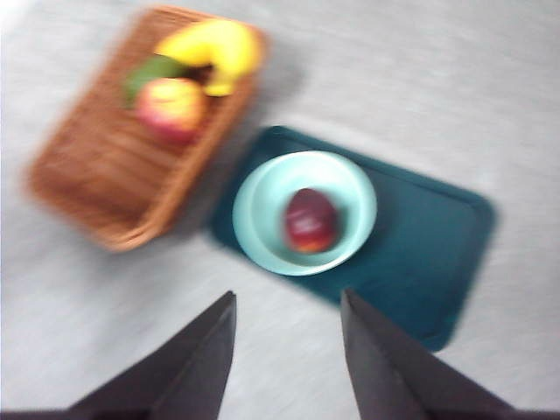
For the dark tray at pixel 420,263 to get to the teal bowl at pixel 263,206, it must be dragged across the image to the left.
Compared with the jaws, the dark maroon plum is further to the right in the image.
